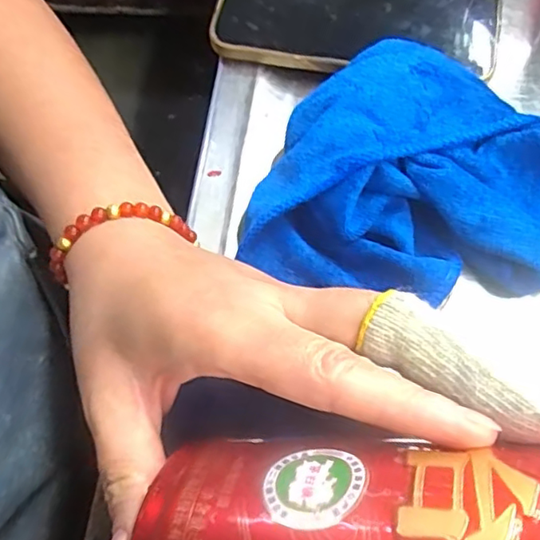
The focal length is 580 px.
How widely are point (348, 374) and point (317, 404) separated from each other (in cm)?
1.3

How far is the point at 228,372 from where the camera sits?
171 millimetres

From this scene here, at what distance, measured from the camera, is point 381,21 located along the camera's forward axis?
0.340 metres

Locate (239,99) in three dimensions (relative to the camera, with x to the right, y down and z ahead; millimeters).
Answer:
(-16, -94, 337)

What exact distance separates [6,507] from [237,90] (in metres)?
0.240

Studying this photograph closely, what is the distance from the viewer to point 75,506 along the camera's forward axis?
0.805ft

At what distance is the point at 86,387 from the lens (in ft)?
0.641

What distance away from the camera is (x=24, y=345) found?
0.768 ft

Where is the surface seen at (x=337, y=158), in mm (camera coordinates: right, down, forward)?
(32, -50, 273)

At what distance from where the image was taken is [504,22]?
1.148 feet

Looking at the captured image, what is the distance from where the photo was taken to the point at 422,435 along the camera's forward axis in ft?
0.503

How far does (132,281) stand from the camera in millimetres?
198

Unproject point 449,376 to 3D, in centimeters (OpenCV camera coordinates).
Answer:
(5.1, 3.0, 15.9)

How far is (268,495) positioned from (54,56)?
246mm

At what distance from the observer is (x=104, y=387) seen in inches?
7.56
